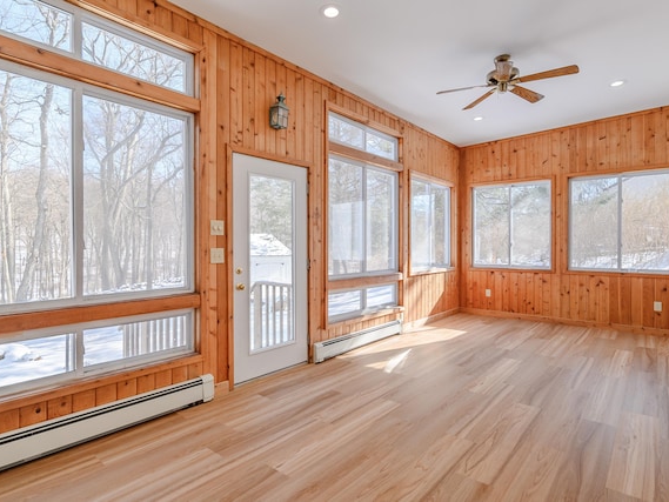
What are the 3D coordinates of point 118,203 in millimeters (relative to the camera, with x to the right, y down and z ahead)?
(-1510, -329, 2646)

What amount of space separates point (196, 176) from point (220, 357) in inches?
59.3

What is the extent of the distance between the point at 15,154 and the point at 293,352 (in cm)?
268

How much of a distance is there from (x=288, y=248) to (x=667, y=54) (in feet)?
13.4

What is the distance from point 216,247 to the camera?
3.14 meters

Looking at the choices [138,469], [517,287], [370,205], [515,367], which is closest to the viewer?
[138,469]

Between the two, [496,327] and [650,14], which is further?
[496,327]

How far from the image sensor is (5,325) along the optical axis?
2.15 m

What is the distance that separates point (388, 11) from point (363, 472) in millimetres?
3208

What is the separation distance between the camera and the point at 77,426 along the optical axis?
2355 millimetres

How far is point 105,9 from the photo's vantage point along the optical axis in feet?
8.25

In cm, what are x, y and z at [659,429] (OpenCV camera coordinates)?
(217, 120, 246)

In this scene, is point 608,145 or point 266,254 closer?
point 266,254

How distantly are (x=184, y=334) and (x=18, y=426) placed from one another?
3.57 feet

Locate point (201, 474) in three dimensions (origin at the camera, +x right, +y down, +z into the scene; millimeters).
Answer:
(-731, 1231, 2076)

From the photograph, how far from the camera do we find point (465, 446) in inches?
91.0

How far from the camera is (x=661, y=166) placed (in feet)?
16.2

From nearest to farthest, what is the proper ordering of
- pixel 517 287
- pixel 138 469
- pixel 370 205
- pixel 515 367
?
1. pixel 138 469
2. pixel 515 367
3. pixel 370 205
4. pixel 517 287

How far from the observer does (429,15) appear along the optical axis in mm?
2949

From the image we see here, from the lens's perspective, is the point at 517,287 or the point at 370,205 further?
the point at 517,287

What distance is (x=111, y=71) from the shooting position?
255 centimetres

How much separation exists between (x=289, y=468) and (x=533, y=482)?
131 centimetres

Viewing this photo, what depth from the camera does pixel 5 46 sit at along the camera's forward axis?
7.04 ft
